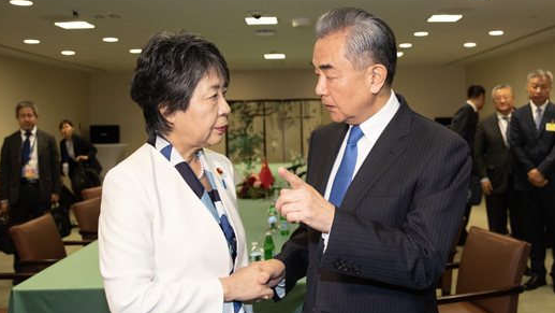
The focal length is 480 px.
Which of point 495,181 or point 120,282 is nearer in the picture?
point 120,282

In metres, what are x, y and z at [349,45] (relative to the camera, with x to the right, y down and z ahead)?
(0.22, -0.33, 1.47)

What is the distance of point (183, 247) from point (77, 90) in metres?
13.1

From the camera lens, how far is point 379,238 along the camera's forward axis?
1253 millimetres

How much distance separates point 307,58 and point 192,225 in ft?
34.0

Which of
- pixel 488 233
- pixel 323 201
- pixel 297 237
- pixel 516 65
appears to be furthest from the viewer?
pixel 516 65

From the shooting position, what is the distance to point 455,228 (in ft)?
4.35

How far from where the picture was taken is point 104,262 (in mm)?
1311

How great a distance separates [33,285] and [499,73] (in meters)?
11.3

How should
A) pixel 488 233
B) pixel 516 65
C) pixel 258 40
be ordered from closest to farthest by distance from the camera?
pixel 488 233
pixel 258 40
pixel 516 65

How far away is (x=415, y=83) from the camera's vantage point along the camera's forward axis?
1405 centimetres

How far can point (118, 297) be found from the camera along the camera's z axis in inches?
50.2

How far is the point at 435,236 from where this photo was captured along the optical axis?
1.29 metres

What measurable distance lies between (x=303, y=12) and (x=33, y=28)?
3964 millimetres

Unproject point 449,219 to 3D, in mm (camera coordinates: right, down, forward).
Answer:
(467, 172, 1314)

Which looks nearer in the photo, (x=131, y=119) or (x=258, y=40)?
(x=258, y=40)

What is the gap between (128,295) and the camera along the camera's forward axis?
4.16 feet

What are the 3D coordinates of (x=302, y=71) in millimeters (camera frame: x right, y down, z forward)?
(727, -2491, 14228)

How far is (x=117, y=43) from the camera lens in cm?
868

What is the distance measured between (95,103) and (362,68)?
13855 millimetres

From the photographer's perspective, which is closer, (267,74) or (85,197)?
(85,197)

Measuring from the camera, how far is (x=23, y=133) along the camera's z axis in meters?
5.84

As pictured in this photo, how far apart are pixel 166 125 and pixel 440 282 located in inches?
96.8
